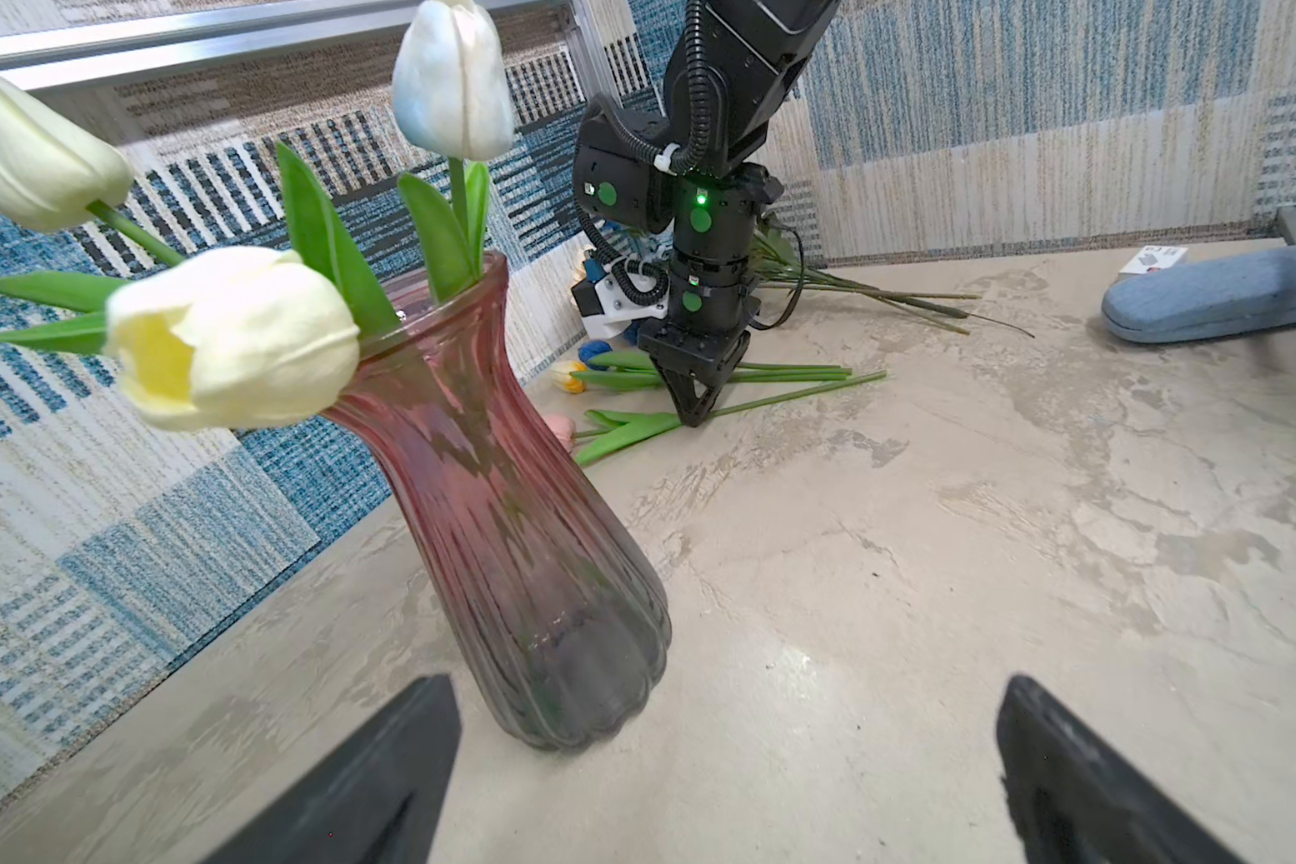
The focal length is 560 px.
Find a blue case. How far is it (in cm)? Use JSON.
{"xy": [1278, 287], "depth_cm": 37.0}
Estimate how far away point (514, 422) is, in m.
0.237
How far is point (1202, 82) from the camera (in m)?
0.490
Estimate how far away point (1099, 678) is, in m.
0.241
